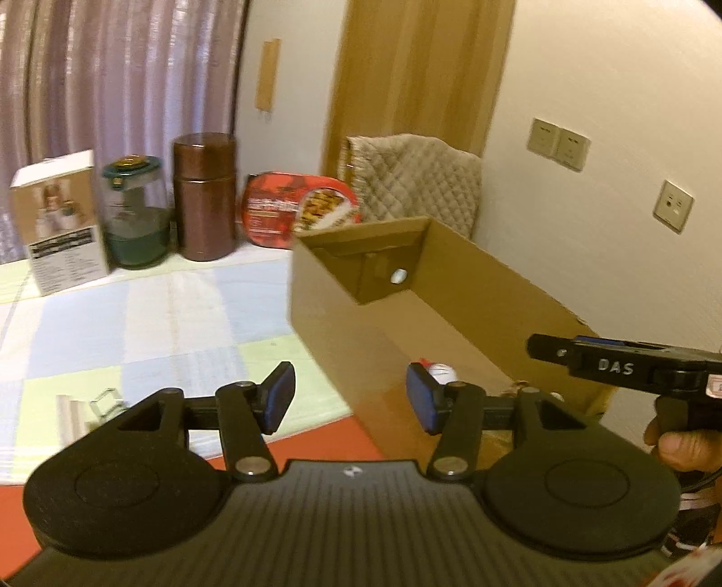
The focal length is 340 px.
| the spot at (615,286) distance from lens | 624 millimetres |
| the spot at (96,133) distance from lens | 904 millimetres |
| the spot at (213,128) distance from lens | 1178 millimetres |
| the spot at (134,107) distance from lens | 933 millimetres |
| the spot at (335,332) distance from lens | 316 millimetres |
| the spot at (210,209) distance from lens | 475 millimetres |
